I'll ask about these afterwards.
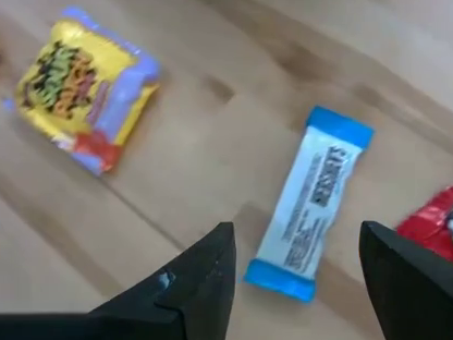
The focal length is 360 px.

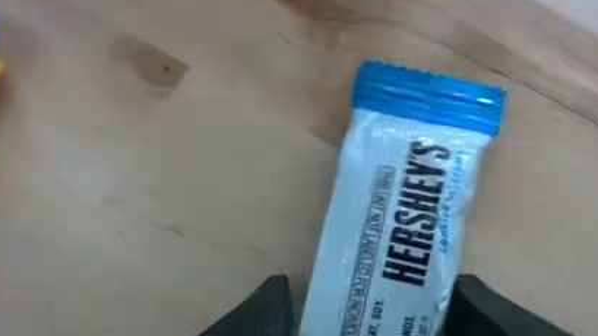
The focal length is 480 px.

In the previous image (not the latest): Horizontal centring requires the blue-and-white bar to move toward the left.
